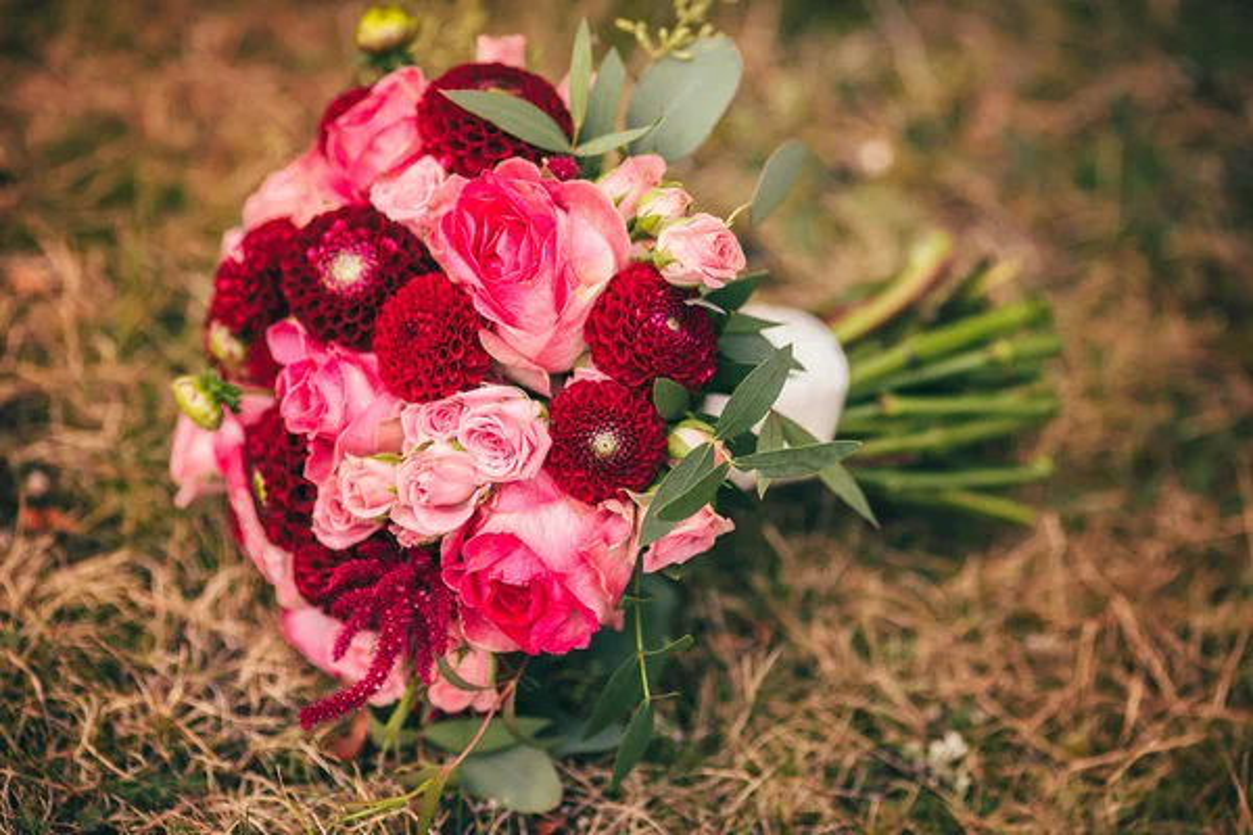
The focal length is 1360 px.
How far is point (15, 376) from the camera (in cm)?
65.1
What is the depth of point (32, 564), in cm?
58.1
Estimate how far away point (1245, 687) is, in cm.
62.3
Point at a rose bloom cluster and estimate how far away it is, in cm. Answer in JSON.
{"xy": [454, 383], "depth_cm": 44.3}
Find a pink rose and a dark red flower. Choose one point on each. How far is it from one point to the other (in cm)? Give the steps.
Pink rose: pixel (531, 264), depth ≈ 43.1 cm
Dark red flower: pixel (387, 612), depth ≈ 44.8 cm
Gap in the image plane ≈ 12.3 cm
Depth gap = 44.8 - 43.1 = 1.7 cm
Distance = sqrt(gap in the image plane^2 + depth gap^2) = sqrt(12.3^2 + 1.7^2) = 12.4 cm
